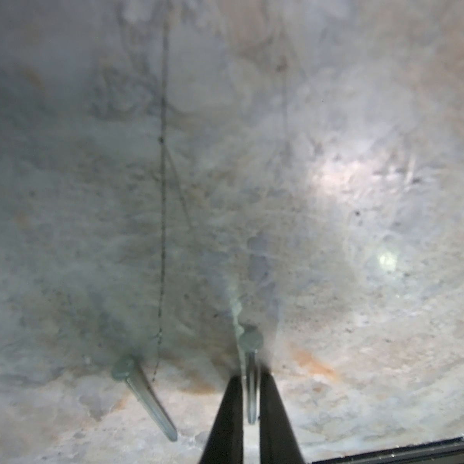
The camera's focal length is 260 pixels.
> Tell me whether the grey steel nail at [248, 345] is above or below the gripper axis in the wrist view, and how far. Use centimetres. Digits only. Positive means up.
2.4
